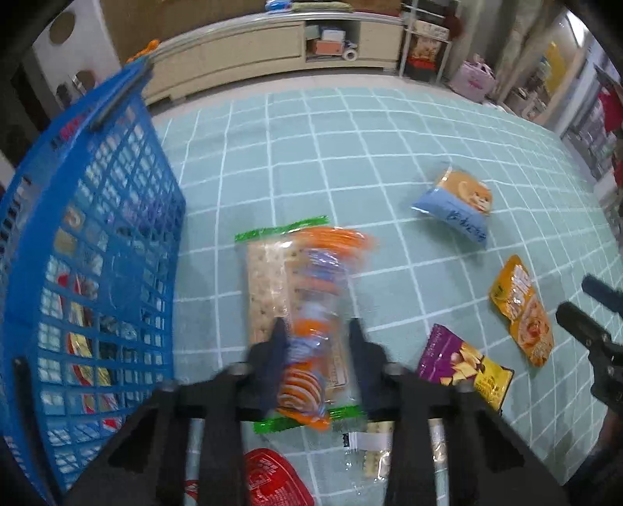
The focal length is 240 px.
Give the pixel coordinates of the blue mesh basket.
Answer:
(97, 234)

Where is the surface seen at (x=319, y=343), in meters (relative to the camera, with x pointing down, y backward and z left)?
(0.039, -0.108, -0.002)

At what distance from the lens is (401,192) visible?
187 mm

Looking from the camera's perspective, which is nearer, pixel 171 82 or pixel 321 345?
pixel 321 345

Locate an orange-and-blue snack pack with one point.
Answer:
(323, 265)

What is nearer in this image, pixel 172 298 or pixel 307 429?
pixel 307 429

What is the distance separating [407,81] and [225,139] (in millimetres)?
1462

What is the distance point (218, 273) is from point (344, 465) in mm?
156

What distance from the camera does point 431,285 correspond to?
15.5 centimetres

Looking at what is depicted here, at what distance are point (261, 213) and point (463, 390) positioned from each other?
170 mm

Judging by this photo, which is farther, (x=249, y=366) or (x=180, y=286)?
(x=180, y=286)

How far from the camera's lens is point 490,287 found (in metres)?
0.15

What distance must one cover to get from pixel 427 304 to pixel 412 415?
0.11 metres

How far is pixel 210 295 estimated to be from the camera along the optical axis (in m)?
0.15

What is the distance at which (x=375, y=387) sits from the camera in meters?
0.07

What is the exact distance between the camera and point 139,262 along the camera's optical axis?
0.351ft

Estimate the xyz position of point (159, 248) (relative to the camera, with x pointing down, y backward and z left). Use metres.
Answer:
(-0.008, -0.133, 0.103)

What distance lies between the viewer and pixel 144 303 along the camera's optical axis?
0.11 m

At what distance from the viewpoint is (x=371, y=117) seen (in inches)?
8.99
